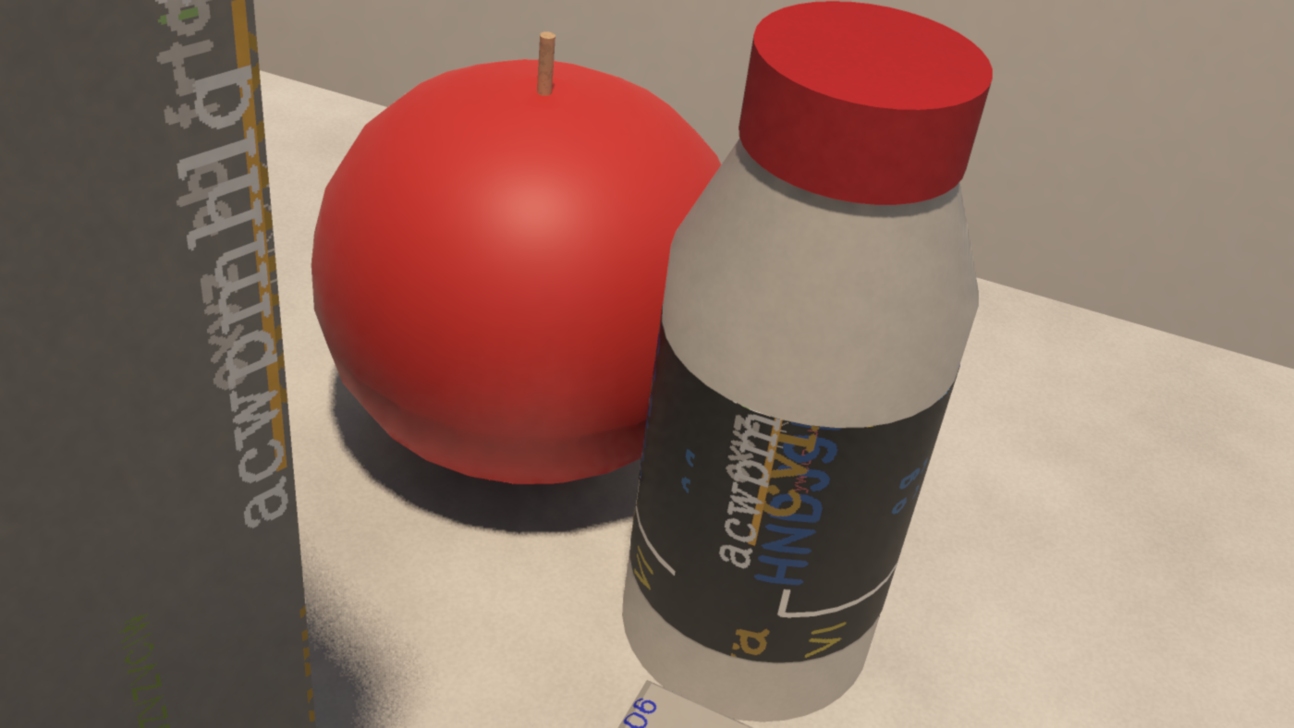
How far off is the bottle at pixel (805, 360) from whoever took this picture? Give it in meters. Around 0.170 m.
Is pixel (906, 0) or is pixel (573, 427) the farther one from the camera? Pixel (906, 0) is more distant.
For this image, determine the depth of pixel (20, 6). Give it in meters. It's about 0.083 m away.
Estimate depth: pixel (1212, 98). Give it in meters. It's about 0.545 m away.
Compute the depth of pixel (115, 44) in camera coordinates. Give it in meters. About 0.089 m.
Compute the depth of pixel (694, 271) in camera coordinates. Give it in meters. It's about 0.177 m away.
